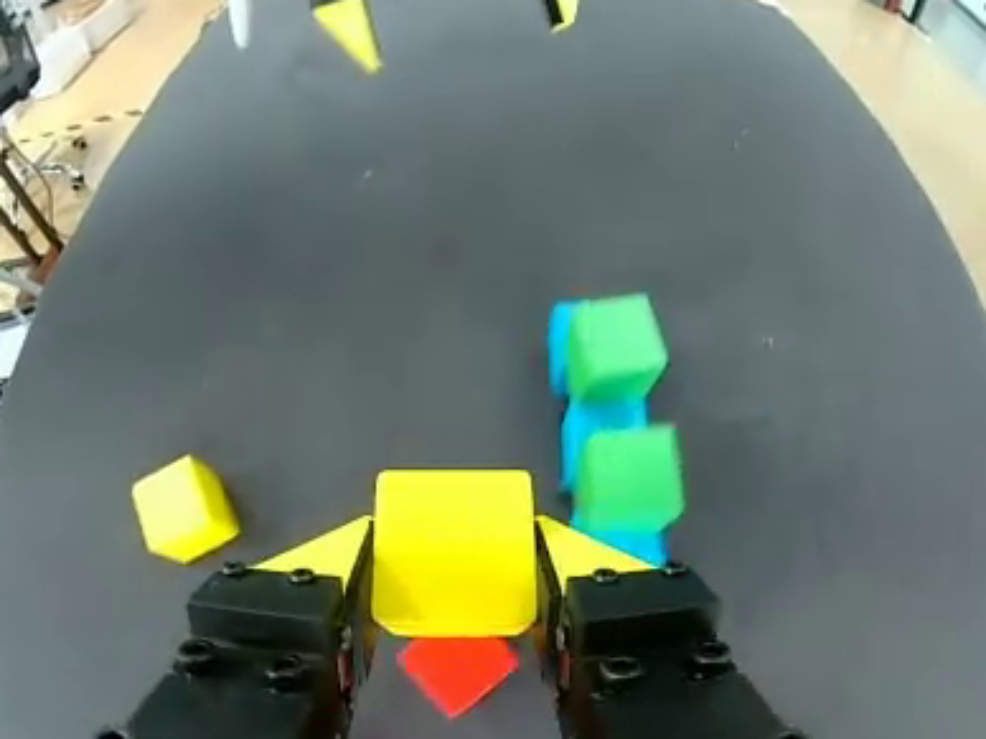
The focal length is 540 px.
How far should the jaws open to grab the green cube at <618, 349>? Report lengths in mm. 34 mm
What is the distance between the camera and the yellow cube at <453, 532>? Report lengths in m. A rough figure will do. 0.10 m
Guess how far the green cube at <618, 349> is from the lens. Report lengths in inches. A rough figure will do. 7 in
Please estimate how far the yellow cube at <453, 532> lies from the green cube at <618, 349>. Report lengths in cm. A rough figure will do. 11 cm
